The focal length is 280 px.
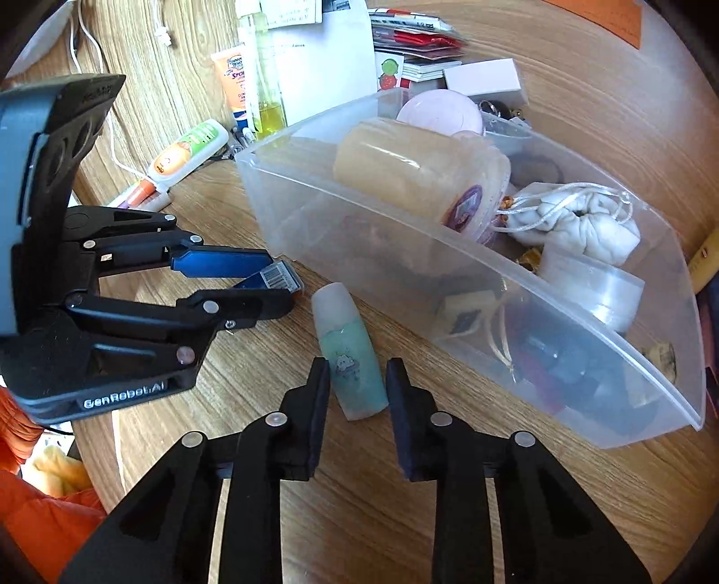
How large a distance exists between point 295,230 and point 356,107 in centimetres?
10.0

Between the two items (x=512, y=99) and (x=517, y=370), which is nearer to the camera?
(x=517, y=370)

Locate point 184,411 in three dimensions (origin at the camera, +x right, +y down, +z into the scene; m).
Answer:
(-0.093, 0.061, 0.120)

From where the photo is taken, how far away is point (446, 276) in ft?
0.324

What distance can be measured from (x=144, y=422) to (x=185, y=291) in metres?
0.093

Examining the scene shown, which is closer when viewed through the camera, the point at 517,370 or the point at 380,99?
the point at 517,370

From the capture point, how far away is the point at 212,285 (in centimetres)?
16.6

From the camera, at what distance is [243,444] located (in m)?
0.064

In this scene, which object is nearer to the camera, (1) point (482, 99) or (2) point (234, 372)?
(2) point (234, 372)

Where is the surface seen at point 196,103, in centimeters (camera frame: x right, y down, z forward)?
(-21.4, -26.3, 25.8)

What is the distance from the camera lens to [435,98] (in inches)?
5.81

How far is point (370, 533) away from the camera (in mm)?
88

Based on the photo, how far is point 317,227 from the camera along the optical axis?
0.128 metres

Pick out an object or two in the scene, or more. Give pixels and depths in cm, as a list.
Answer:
- white drawstring pouch (579, 224): 10.9 cm

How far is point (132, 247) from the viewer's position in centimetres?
10.3

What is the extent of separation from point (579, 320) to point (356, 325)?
9.4 centimetres

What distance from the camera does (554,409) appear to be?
10.9 cm

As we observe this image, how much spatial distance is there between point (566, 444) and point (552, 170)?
0.186m
